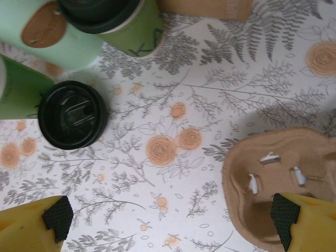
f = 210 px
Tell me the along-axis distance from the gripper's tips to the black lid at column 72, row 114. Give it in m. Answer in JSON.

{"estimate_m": 0.194}

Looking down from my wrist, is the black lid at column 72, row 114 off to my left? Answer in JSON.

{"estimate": true}

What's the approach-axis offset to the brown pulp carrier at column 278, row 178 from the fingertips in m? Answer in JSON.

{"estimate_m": 0.109}

